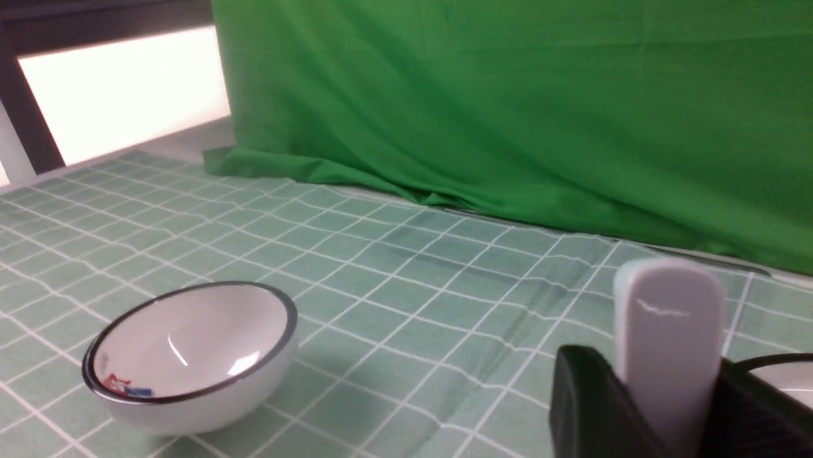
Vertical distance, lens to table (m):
0.231
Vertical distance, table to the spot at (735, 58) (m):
0.145
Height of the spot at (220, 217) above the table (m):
0.000
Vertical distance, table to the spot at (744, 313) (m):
0.000
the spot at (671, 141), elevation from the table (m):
0.084
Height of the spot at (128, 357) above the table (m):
0.039
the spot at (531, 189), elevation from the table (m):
0.027
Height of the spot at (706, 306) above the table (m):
0.171
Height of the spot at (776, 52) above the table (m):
0.150
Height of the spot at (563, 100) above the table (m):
0.110
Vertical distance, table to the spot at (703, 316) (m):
0.170
